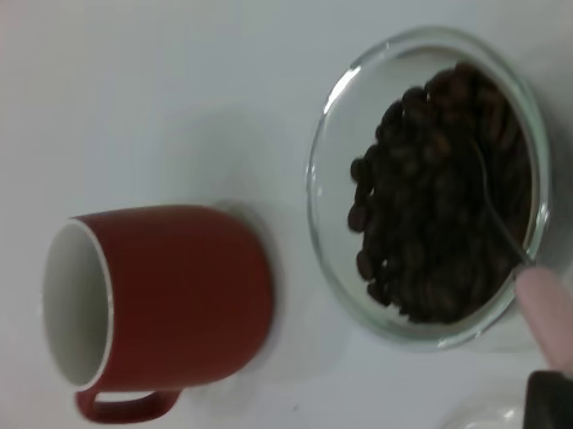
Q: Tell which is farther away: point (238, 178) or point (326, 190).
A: point (238, 178)
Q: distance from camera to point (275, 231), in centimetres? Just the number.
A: 37.1
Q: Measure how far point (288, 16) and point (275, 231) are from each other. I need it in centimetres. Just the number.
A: 10.4
